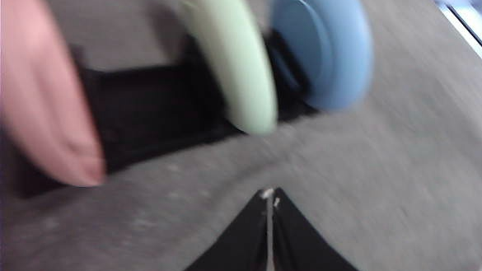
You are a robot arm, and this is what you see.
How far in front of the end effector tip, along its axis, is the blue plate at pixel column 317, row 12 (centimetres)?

29.7

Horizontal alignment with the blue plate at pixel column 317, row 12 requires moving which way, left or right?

right

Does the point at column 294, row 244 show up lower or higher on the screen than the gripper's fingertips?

lower

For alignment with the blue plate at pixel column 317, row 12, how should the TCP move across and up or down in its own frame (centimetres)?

4.9 to the right, 3.1 up

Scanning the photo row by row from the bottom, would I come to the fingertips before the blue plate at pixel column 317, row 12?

yes

